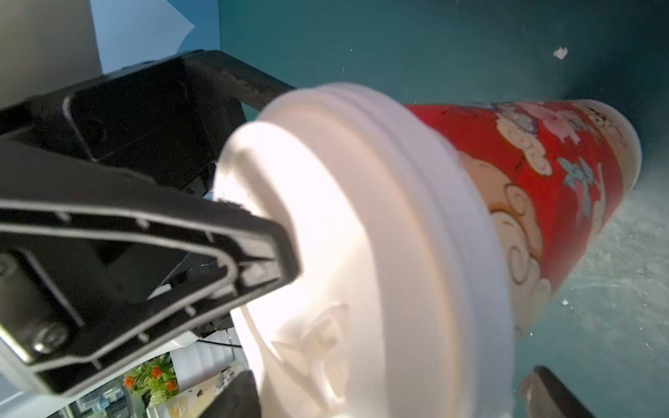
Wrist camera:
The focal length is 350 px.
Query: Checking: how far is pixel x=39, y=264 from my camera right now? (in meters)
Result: About 0.100 meters.
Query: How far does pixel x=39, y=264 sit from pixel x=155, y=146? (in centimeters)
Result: About 6.1 centimeters.
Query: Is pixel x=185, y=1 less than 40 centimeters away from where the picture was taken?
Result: No.
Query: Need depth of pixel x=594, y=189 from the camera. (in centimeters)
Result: About 11.3 centimeters.
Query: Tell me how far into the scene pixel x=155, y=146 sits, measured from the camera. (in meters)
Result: About 0.149 meters.
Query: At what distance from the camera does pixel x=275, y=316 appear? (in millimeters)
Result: About 98 millimeters.
